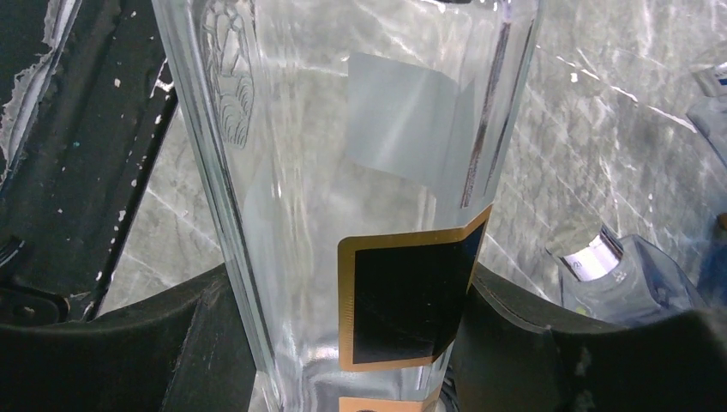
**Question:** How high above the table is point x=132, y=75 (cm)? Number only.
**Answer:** 0.0

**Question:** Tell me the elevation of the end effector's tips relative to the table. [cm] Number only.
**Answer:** 10.3

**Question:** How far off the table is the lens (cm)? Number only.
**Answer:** 24.9

